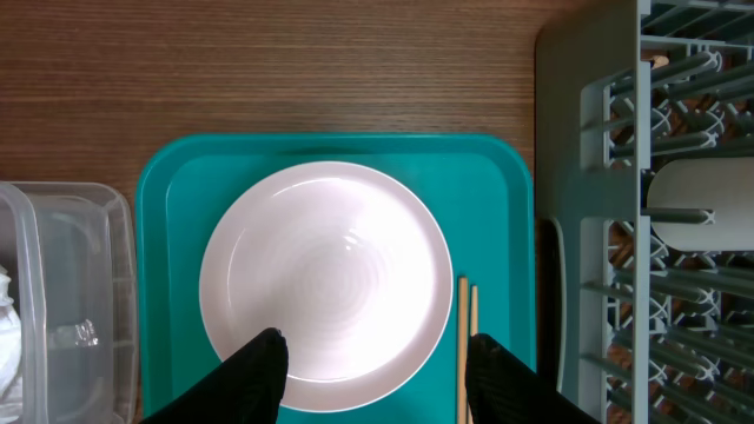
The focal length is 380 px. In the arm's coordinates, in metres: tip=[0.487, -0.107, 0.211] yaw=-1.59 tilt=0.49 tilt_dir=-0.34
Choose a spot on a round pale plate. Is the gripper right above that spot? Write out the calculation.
Round pale plate: pixel (325, 265)
Where the gripper would land: (330, 258)
Offset right in the image ≈ -0.004 m
Offset up in the image ≈ -0.005 m
Image right, in the arm's axes = (cos(yaw), sin(yaw)) = (cos(-1.59), sin(-1.59)) = (-0.019, -1.000)
Image up, in the arm's axes = (-sin(yaw), cos(yaw)) = (1.000, -0.019)
Move = offset right · image right + offset up · image up = -0.004 · (-0.019, -1.000) + (-0.005) · (1.000, -0.019) = (-0.005, 0.004) m
Target = tip + move = (0.487, -0.107) + (-0.005, 0.004) = (0.482, -0.103) m
Length of the move = √((-0.005)² + 0.004²) = 0.006 m
Lined up (within 0.02 m)? 0.006 < 0.02, so yes
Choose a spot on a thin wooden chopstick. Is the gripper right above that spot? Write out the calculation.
Thin wooden chopstick: pixel (475, 287)
Where the gripper would land: (330, 258)
Offset right in the image ≈ 0.119 m
Offset up in the image ≈ -0.025 m
Image right, in the arm's axes = (cos(yaw), sin(yaw)) = (cos(-1.59), sin(-1.59)) = (-0.019, -1.000)
Image up, in the arm's axes = (-sin(yaw), cos(yaw)) = (1.000, -0.019)
Move = offset right · image right + offset up · image up = 0.119 · (-0.019, -1.000) + (-0.025) · (1.000, -0.019) = (-0.027, -0.119) m
Target = tip + move = (0.487, -0.107) + (-0.027, -0.119) = (0.460, -0.226) m
Length of the move = √((-0.027)² + (-0.119)²) = 0.122 m
Lined up (within 0.02 m)? 0.122 ≥ 0.02, so no
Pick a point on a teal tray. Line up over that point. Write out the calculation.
Teal tray: pixel (464, 172)
Where the gripper would land: (330, 258)
Offset right in the image ≈ 0.109 m
Offset up in the image ≈ 0.070 m
Image right, in the arm's axes = (cos(yaw), sin(yaw)) = (cos(-1.59), sin(-1.59)) = (-0.019, -1.000)
Image up, in the arm's axes = (-sin(yaw), cos(yaw)) = (1.000, -0.019)
Move = offset right · image right + offset up · image up = 0.109 · (-0.019, -1.000) + 0.070 · (1.000, -0.019) = (0.068, -0.110) m
Target = tip + move = (0.487, -0.107) + (0.068, -0.110) = (0.555, -0.217) m
Length of the move = √(0.068² + (-0.110)²) = 0.129 m
Already lined up (within 0.02 m)? 0.129 ≥ 0.02, so no
